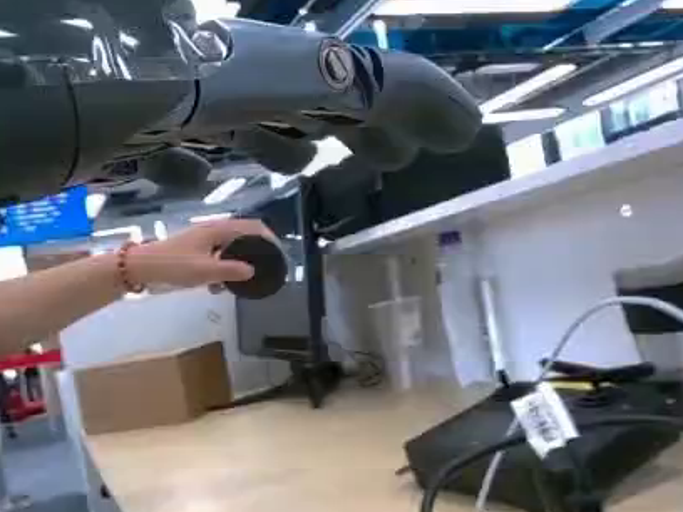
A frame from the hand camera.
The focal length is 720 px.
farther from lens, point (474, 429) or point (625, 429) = point (474, 429)
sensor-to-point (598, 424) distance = 0.494 metres
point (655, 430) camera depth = 0.510 metres
